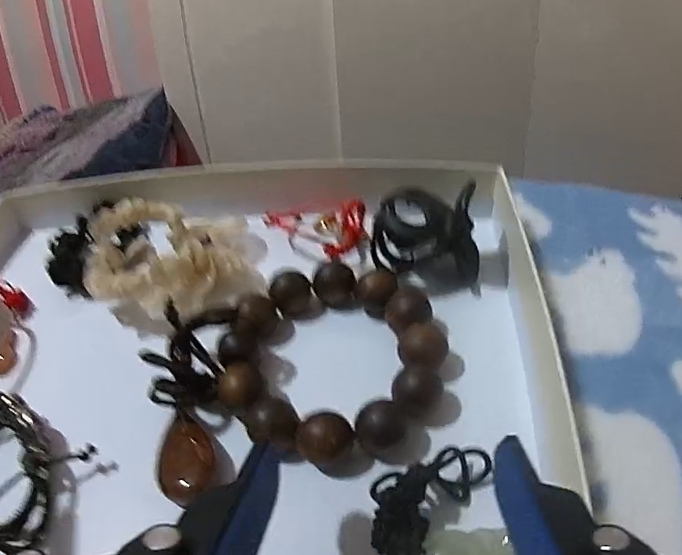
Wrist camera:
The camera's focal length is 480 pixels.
> What depth would a depth sensor at the camera report for the surface at x=194, y=292?
1: 21cm 2: 11cm 3: 6cm
1
> What is the distance between the camera and the surface at x=42, y=270?
1: 56cm 2: 124cm 3: 26cm 4: 271cm
3
> What is the depth value of the surface at x=490, y=198?
1: 38cm 2: 25cm
2
> If you measured from the camera, how much farther would the surface at x=280, y=148 be than the surface at x=91, y=422?
1: 86cm 2: 235cm 3: 142cm 4: 388cm
1
> Depth to the surface at x=228, y=160, please.
1: 35cm 2: 61cm 3: 107cm
3
> Taking depth into account, what's the distance between the surface at x=280, y=148 and the surface at x=91, y=422?
1: 13cm 2: 93cm 3: 48cm 4: 25cm
2
> Measure the straight-line distance from the surface at x=490, y=198 to the surface at x=320, y=48.
1: 76cm 2: 122cm 3: 196cm
1
